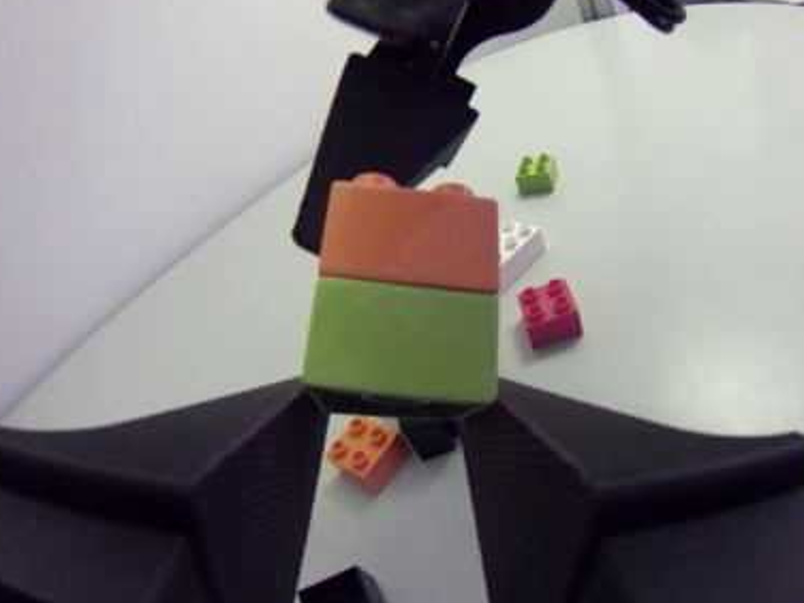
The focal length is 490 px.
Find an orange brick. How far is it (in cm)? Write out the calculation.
Position in the image: (409, 234)
Edges: (326, 222), (496, 241)
Span in the image = √((496 − 326)² + (241 − 222)²) = 171 px
True span ≈ 3.2 cm
Distance from the camera = focal length × true span ÷ span in the image = 490 × 3.2 ÷ 171 = 9.2 cm
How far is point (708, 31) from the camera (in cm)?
57.5
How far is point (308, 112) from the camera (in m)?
0.749
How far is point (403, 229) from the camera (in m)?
0.090
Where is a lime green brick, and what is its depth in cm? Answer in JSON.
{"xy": [403, 338], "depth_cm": 8.3}
